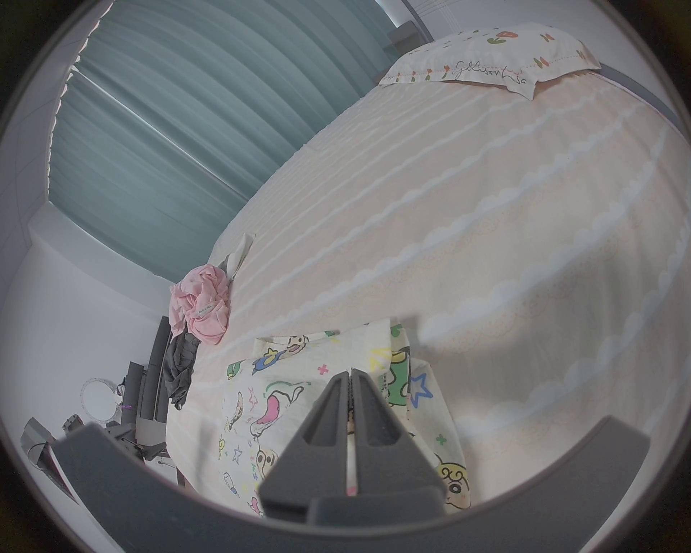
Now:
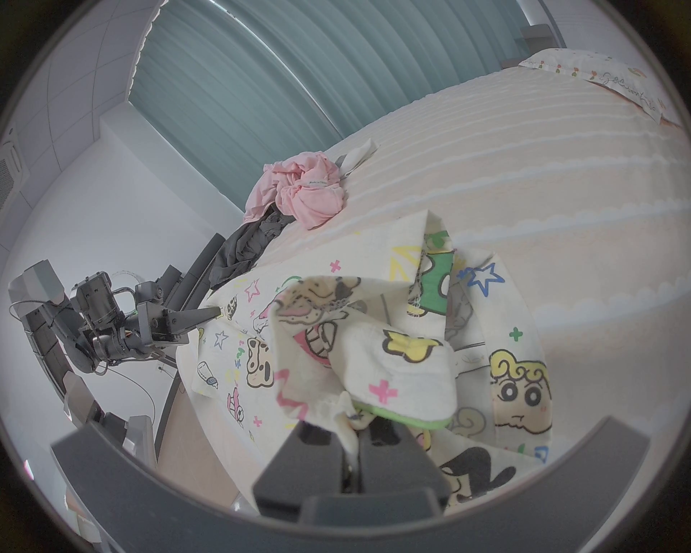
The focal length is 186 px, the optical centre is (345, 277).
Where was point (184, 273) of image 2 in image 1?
[145, 366]
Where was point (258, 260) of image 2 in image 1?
[194, 365]
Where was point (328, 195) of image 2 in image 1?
[213, 321]
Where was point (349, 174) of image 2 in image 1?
[234, 277]
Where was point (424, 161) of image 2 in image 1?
[264, 279]
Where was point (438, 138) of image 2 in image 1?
[278, 241]
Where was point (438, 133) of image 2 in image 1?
[281, 230]
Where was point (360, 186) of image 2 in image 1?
[236, 300]
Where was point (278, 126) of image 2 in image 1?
[187, 203]
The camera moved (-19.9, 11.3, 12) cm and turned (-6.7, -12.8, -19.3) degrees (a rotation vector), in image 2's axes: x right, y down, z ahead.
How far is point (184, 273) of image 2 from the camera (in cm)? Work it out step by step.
Match in image 1: (145, 366)
Lens distortion: too large to triangulate
Depth ≈ 175.4 cm
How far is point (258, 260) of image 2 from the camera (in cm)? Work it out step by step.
Match in image 1: (194, 365)
Lens distortion: too large to triangulate
Depth ≈ 47.7 cm
